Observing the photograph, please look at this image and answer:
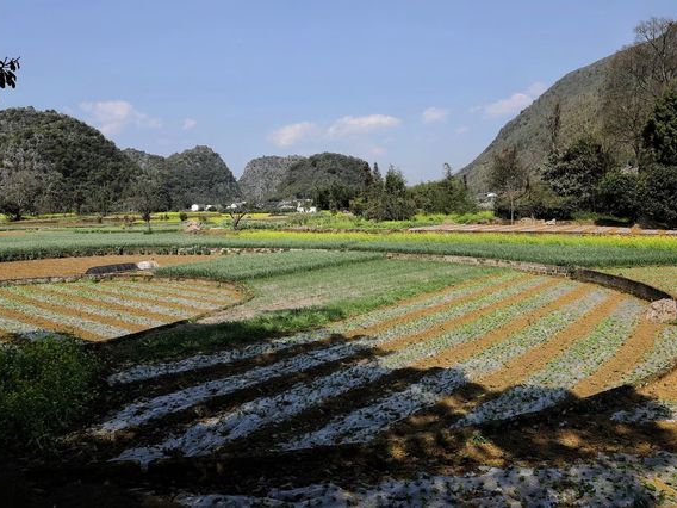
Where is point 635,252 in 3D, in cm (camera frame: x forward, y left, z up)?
(3241, -1889, 11)

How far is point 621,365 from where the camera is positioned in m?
12.5

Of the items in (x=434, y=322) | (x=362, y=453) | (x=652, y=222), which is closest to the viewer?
(x=362, y=453)

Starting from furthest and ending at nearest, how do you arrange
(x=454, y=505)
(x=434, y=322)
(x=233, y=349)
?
(x=434, y=322)
(x=233, y=349)
(x=454, y=505)

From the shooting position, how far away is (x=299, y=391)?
10.8 meters

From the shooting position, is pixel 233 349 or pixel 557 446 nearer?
pixel 557 446

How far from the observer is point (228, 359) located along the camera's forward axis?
13.3 meters

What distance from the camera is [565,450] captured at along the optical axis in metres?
7.62

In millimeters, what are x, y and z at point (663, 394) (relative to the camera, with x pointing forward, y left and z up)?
(10195, -6484, -2798)

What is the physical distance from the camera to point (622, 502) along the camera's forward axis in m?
6.03

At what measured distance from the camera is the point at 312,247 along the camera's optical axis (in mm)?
44906

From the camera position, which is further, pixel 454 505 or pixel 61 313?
pixel 61 313

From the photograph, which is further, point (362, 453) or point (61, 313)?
point (61, 313)

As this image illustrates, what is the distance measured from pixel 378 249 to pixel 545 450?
3295 cm

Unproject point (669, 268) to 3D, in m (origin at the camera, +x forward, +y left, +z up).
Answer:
(28.85, -18.68, -0.85)

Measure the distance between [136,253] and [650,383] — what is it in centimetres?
4298

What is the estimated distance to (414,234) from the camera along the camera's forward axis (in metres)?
51.9

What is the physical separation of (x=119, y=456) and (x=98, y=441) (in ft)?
3.00

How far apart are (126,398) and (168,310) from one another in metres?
10.5

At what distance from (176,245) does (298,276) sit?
2046cm

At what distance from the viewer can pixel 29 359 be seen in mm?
10696

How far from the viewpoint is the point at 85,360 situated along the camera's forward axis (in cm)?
1189

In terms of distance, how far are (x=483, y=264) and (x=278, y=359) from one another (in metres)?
22.5
